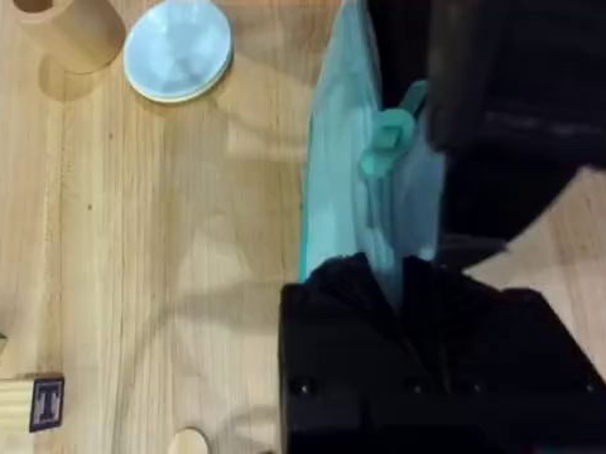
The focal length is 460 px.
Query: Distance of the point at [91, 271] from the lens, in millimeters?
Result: Maybe 295 mm.
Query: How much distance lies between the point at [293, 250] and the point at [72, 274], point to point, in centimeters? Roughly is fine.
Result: Just about 15 cm.
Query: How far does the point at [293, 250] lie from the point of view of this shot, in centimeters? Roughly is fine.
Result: About 28 cm.
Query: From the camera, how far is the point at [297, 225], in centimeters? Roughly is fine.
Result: The camera is 29 cm from the point at [297, 225].
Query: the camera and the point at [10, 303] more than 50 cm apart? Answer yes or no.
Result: no
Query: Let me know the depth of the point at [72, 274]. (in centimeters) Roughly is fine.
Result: 30 cm from the camera.
